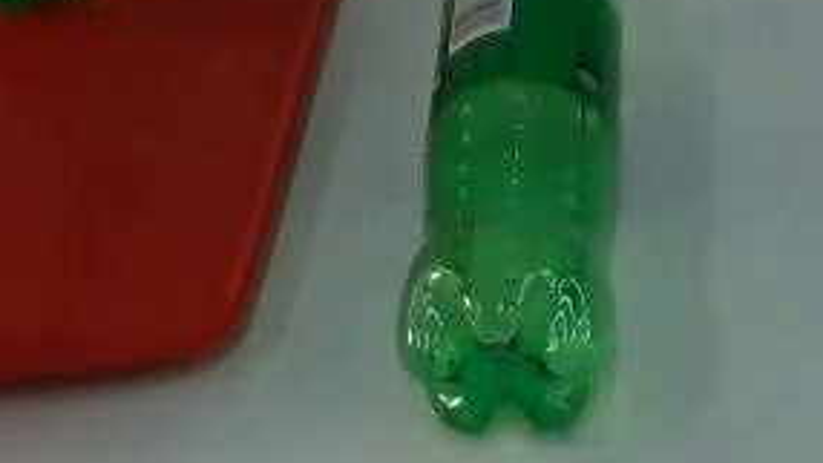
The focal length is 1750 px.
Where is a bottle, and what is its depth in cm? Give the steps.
Position in the image: (505, 314)
Edges: (426, 146), (613, 152)
Size in the image = √((613 − 426)² + (152 − 146)²) = 187 px
Physical size ≈ 5.6 cm
Distance from the camera = focal length × physical size ÷ size in the image = 1750 × 5.6 ÷ 187 = 52.4 cm
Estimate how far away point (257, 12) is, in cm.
64.6
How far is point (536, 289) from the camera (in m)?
0.48
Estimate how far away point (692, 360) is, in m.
0.53
